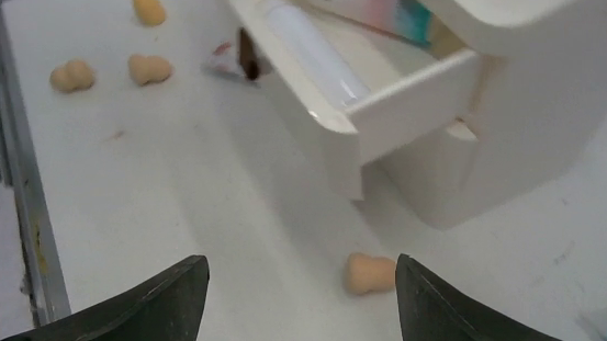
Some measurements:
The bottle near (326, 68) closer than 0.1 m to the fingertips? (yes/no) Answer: No
